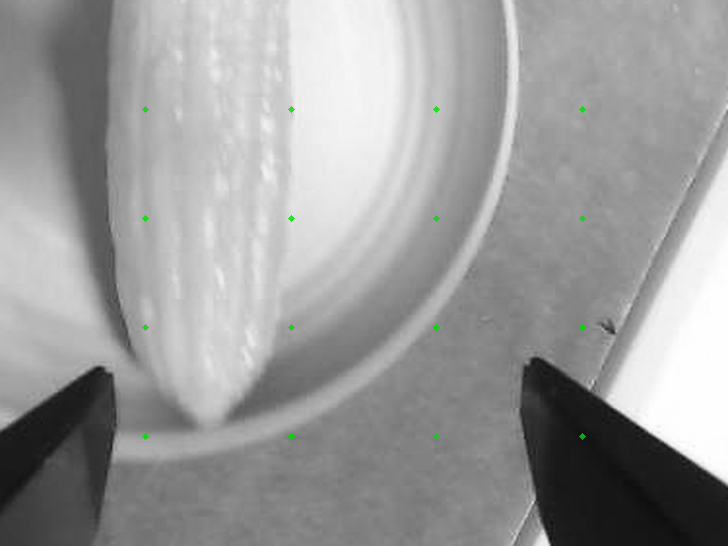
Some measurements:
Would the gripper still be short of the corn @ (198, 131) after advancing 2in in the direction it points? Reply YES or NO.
YES

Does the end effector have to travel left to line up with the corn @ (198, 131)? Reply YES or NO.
YES

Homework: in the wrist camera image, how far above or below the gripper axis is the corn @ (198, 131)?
up 0.1in

